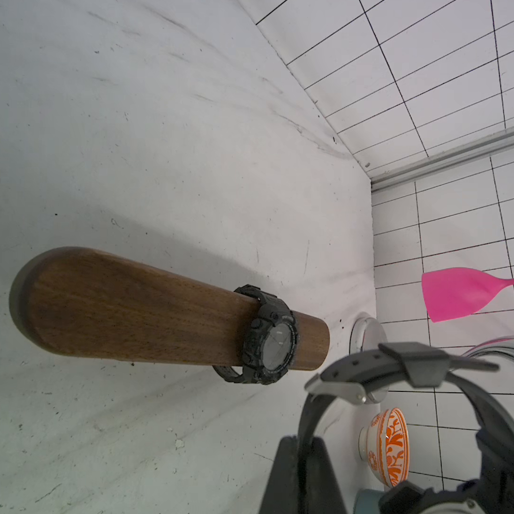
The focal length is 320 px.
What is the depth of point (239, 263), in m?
0.362
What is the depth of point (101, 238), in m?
0.238
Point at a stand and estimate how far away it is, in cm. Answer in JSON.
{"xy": [132, 320], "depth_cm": 16.8}
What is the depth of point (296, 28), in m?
0.497
